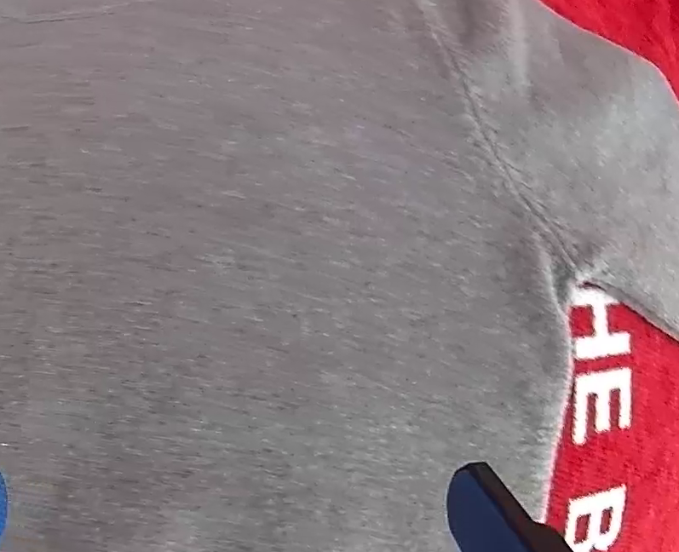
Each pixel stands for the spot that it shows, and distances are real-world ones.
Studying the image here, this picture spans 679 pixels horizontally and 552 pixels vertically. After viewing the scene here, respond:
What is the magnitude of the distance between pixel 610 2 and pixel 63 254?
332mm

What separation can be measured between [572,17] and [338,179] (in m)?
0.183

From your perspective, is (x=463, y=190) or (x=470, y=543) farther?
(x=463, y=190)

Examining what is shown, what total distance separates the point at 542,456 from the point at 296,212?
13.2 centimetres

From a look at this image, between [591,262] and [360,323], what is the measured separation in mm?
104

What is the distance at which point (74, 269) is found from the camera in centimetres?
17.8

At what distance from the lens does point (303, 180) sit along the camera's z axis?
0.195 meters

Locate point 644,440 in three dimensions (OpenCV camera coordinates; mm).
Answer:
(142, 69, 199)

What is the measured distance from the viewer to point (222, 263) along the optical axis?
18.5 centimetres

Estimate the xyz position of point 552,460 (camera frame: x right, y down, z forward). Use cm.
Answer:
(8.6, 6.8, 18.4)

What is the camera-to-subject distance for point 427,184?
0.654ft

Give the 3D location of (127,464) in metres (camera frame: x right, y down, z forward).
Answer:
(-0.074, 0.068, 0.168)

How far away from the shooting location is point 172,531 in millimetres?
165

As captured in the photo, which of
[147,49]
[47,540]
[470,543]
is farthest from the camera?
[147,49]

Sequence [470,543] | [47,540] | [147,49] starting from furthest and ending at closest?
[147,49], [47,540], [470,543]

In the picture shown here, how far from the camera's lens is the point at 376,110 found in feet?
0.672

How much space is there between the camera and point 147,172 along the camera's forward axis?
188 mm

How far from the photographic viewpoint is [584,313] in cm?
20.5

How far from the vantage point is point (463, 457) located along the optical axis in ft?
0.593

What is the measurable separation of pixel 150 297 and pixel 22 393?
0.063m

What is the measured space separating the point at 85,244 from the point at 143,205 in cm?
2.7

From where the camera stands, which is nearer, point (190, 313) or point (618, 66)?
point (190, 313)

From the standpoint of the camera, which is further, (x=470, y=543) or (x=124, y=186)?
(x=124, y=186)
